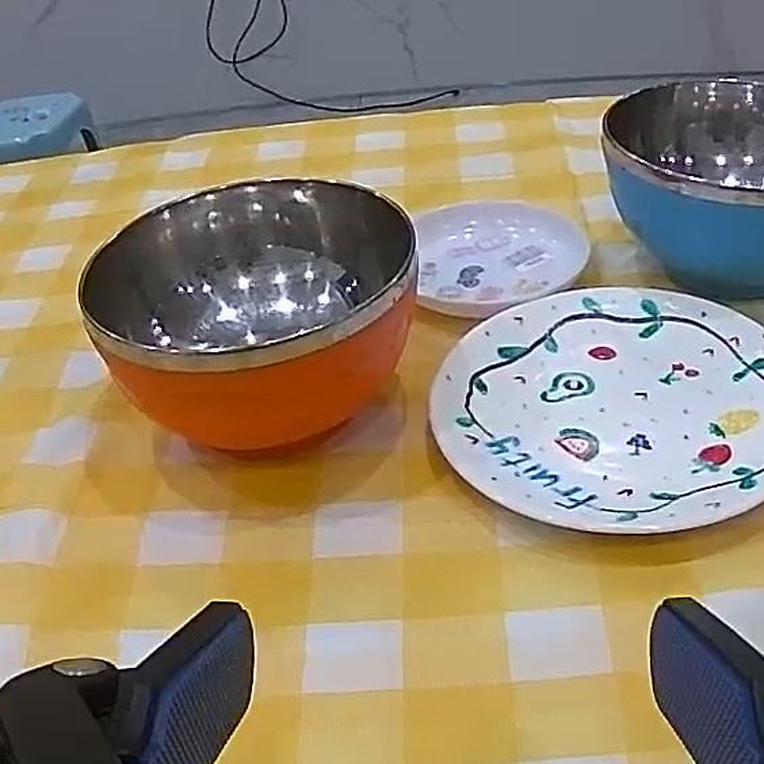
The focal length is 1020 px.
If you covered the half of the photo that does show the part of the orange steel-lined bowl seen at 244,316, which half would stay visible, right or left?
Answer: right
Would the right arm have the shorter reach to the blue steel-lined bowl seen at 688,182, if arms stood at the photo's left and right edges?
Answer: yes
